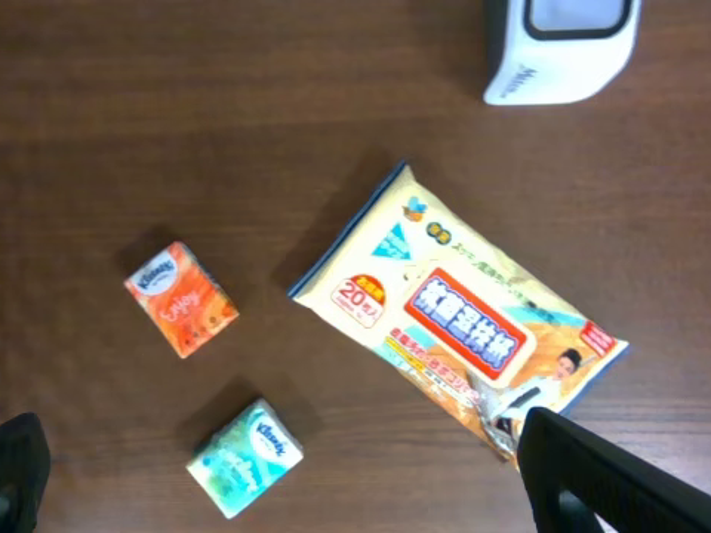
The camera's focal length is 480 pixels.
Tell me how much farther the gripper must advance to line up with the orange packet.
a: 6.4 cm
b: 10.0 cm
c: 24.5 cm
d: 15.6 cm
c
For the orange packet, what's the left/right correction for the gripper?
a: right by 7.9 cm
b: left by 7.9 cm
b
